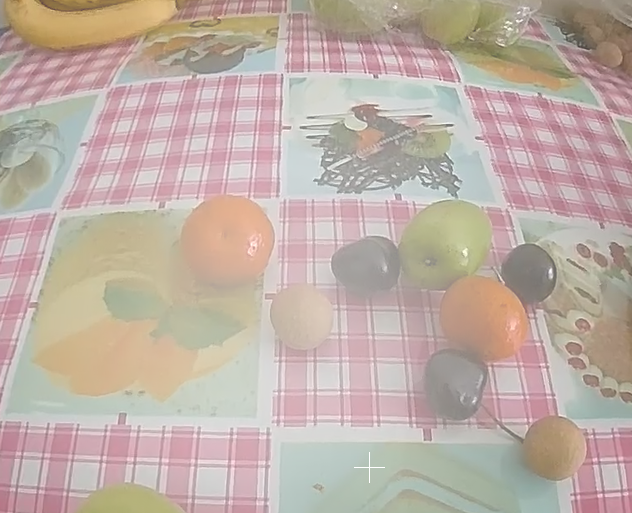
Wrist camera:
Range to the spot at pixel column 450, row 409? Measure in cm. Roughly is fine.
19
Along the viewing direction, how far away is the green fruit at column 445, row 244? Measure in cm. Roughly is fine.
21
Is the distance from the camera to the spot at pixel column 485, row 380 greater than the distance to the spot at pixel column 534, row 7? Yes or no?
no
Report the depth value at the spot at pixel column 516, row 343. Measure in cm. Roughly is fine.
20
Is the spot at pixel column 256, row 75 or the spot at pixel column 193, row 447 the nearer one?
spot at pixel column 193, row 447
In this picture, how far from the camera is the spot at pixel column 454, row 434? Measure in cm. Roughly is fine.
19
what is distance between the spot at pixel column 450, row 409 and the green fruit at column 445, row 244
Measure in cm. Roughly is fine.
7
